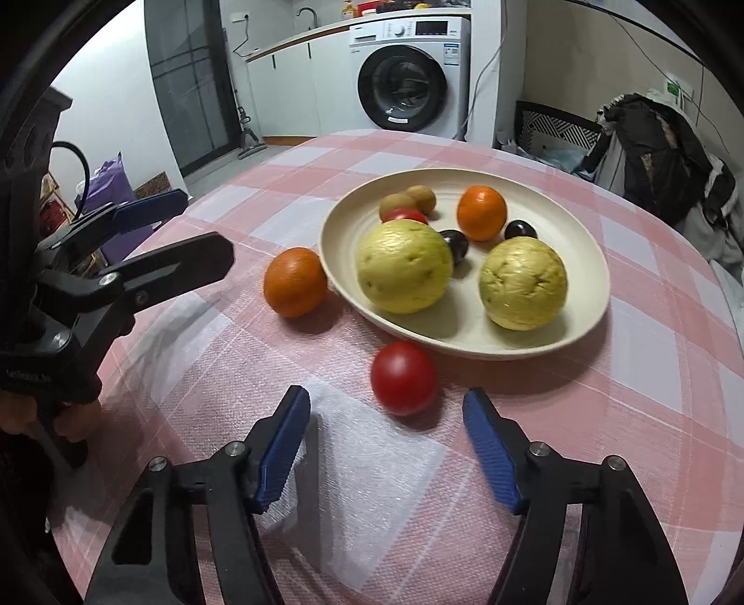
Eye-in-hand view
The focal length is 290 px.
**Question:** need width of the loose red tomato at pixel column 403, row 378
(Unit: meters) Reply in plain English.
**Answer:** The width of the loose red tomato at pixel column 403, row 378 is 0.028 meters.

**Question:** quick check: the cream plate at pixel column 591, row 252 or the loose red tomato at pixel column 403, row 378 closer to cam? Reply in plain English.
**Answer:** Between the cream plate at pixel column 591, row 252 and the loose red tomato at pixel column 403, row 378, the one more in the foreground is the loose red tomato.

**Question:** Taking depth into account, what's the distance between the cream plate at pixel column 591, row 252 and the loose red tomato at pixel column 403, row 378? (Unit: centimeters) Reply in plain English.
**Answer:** The loose red tomato at pixel column 403, row 378 lies at a distance from the cream plate at pixel column 591, row 252 of about 16.5 centimeters.

